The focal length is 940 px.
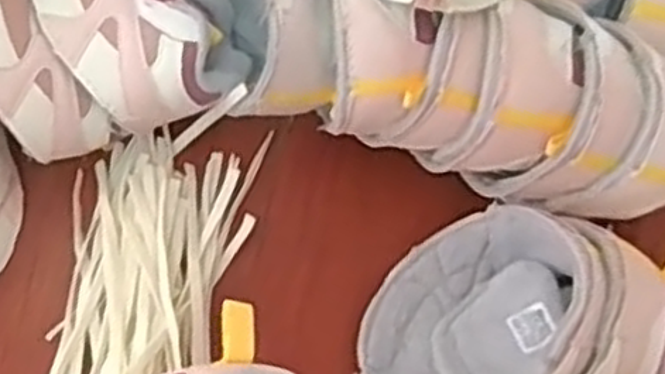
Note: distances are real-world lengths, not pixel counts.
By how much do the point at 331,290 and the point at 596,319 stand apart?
0.142 m

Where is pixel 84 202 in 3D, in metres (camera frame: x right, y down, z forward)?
(-0.143, 0.009, 0.528)

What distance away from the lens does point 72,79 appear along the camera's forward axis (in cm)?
48.1

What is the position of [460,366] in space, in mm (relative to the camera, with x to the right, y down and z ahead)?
(64, 91, 494)

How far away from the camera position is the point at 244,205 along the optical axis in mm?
541

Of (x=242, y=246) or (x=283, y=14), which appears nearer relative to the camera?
(x=283, y=14)

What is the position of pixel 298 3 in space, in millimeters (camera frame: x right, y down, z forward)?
(-18, -93, 476)

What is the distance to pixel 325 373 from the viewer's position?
50.4 cm

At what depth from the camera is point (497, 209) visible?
50.3cm

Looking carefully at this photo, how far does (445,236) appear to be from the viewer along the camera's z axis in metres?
0.518

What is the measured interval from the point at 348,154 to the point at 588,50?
146 millimetres

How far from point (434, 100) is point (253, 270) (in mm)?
141

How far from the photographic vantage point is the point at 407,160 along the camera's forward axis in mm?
543

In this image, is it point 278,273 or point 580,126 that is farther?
point 278,273

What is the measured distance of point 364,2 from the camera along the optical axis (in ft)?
1.526

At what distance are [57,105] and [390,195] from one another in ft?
0.629

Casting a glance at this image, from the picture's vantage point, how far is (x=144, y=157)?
1.737ft

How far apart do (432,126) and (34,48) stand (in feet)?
0.684

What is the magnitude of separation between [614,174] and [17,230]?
1.049 ft

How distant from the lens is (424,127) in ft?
1.602
